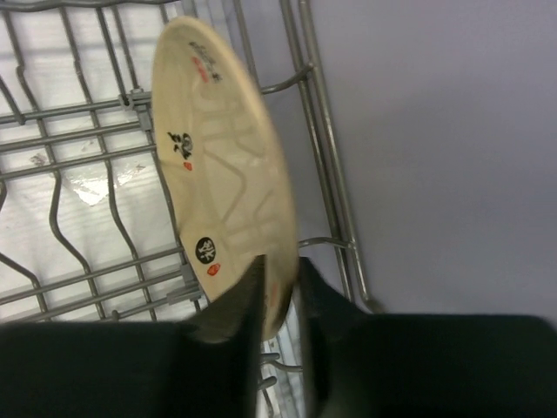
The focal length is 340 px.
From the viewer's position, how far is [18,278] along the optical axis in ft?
0.665

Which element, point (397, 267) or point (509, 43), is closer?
point (509, 43)

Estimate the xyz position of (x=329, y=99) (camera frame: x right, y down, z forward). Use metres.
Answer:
(0.025, -0.060, 0.185)

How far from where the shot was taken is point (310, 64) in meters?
0.184

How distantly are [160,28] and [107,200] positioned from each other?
11.9 cm

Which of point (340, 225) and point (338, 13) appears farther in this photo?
point (340, 225)

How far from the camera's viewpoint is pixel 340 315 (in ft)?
0.267

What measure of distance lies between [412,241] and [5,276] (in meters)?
0.229

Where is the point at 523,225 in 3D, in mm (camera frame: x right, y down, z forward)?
(78, 5, 110)

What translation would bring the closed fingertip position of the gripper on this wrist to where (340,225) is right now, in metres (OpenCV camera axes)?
(0.036, -0.015, 0.056)

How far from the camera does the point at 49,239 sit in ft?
0.681

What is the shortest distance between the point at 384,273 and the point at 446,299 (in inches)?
1.53

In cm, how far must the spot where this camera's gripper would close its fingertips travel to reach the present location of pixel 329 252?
7.6

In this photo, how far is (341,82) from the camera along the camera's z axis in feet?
0.566

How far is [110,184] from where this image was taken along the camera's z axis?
21.9 centimetres

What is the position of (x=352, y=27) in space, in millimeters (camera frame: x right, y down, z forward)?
(32, -84, 155)

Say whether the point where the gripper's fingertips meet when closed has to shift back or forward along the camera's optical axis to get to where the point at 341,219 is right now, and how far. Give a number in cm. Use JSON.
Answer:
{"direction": "forward", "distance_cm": 5.3}

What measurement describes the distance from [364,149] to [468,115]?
5.9 cm

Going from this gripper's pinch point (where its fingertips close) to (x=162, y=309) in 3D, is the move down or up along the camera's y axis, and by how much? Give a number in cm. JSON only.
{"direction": "down", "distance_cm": 4.4}

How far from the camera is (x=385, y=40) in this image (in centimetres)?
14.0

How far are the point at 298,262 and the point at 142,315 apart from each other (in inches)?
6.14

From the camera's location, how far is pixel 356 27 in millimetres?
153

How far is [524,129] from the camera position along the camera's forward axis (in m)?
0.102

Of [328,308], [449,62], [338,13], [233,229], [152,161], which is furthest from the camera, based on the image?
[152,161]

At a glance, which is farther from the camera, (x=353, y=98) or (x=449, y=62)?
(x=353, y=98)

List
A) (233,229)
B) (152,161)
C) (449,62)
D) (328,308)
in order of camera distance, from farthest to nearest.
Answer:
(152,161) → (233,229) → (449,62) → (328,308)

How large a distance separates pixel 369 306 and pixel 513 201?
106mm
